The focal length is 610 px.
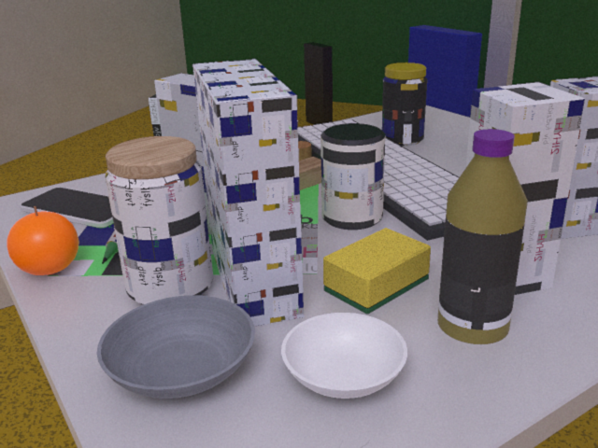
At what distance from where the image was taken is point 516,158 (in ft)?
1.695

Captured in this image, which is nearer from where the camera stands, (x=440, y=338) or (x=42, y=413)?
(x=440, y=338)

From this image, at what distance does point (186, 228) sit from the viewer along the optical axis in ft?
1.809

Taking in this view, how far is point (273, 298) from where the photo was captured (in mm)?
540

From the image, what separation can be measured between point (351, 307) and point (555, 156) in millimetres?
224

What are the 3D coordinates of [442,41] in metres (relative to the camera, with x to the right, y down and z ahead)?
(0.782, -0.996, 3.329)

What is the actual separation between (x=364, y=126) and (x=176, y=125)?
0.713 feet

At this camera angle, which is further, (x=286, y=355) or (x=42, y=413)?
(x=42, y=413)

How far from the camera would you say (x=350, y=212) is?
70.5 cm

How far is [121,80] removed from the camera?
4.026 metres

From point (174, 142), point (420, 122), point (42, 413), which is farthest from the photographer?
point (42, 413)

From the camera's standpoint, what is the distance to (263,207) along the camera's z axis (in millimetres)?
501

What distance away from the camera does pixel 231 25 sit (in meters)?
4.353

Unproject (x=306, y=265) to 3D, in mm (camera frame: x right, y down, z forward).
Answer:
(7, 44, 645)

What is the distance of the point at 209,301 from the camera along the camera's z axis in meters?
0.535

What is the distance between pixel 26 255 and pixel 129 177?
167 mm

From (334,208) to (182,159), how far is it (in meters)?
0.233
